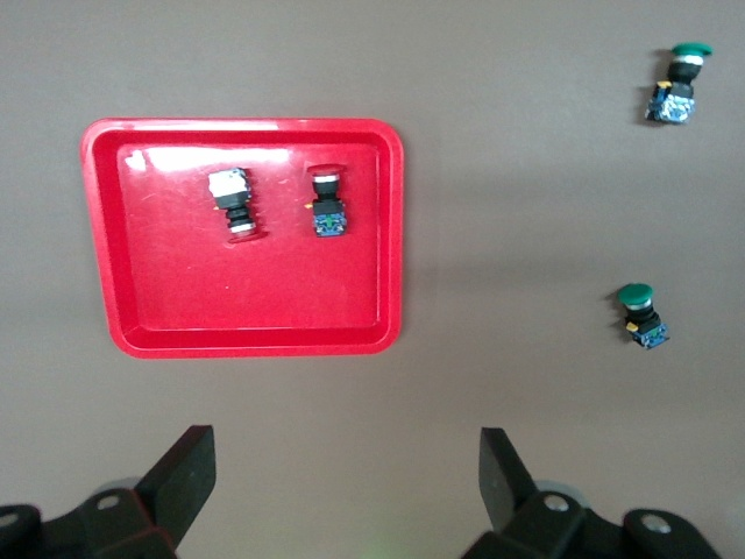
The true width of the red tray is 13 in.
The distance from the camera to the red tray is 21 in.
